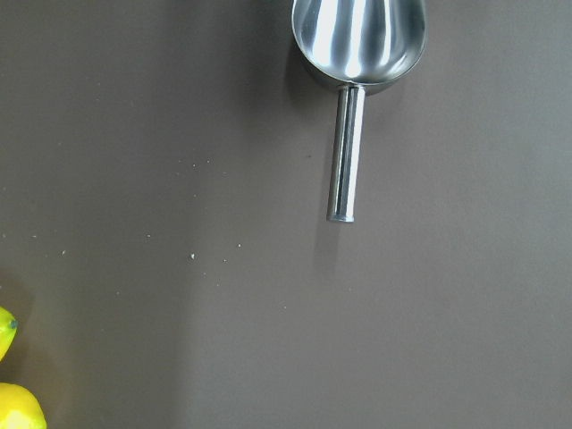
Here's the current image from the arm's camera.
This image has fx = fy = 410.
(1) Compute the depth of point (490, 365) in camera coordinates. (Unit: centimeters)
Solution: 34.4
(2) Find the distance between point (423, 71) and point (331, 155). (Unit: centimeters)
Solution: 10.2
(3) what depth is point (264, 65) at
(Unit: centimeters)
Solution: 32.5
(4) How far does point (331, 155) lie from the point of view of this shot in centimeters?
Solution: 33.1
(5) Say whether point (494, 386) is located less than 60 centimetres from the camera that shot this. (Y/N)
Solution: Y
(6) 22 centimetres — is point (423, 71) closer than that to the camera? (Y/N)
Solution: N
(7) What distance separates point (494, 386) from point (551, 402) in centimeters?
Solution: 5.4
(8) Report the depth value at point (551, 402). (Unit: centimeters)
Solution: 34.9
